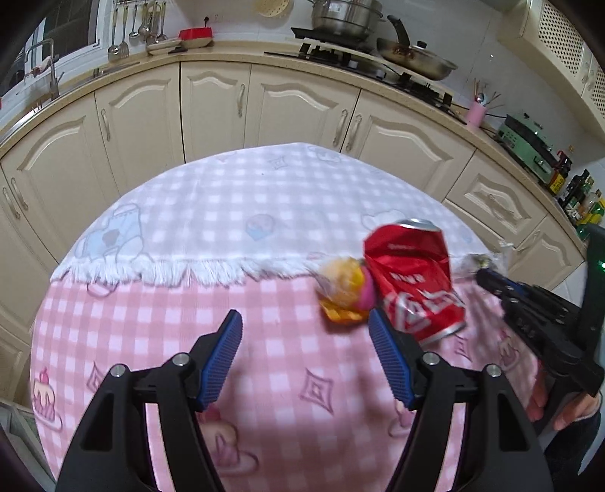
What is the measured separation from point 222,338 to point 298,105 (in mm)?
813

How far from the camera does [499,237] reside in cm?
67.2

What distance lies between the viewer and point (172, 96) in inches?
29.90

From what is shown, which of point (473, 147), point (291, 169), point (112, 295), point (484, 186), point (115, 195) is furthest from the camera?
point (115, 195)

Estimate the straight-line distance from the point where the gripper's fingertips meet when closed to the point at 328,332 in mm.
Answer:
44

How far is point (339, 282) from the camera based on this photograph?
144 millimetres

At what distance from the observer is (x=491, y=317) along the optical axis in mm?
197

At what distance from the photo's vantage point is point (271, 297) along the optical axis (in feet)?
0.56

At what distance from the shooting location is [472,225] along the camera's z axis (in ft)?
2.32

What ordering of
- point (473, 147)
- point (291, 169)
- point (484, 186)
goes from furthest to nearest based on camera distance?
1. point (484, 186)
2. point (473, 147)
3. point (291, 169)

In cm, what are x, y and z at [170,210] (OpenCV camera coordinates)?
(-13.2, -4.1, 19.9)

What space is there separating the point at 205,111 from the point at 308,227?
0.96 metres

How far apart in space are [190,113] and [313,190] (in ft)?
3.30

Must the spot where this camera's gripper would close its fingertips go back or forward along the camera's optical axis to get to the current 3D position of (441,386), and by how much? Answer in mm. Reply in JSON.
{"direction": "back", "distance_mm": 73}

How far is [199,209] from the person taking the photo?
0.681 feet

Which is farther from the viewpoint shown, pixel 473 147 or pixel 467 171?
pixel 467 171

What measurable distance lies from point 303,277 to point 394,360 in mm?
115

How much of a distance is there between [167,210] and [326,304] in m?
0.17

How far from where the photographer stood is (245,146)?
35.46 inches

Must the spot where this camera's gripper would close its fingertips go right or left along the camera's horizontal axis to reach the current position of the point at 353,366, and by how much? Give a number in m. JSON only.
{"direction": "right", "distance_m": 0.035}

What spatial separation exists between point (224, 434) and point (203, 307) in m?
0.09

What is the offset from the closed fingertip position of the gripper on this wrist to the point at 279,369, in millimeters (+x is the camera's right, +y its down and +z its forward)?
(-16, 42, 10)

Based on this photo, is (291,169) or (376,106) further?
(376,106)

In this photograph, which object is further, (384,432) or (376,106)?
(376,106)

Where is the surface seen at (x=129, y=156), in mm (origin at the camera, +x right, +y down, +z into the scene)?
(-754, -419, 731)

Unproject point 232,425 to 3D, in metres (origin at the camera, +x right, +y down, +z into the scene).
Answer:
(-0.044, 0.107, 0.110)

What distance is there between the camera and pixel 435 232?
16.4cm
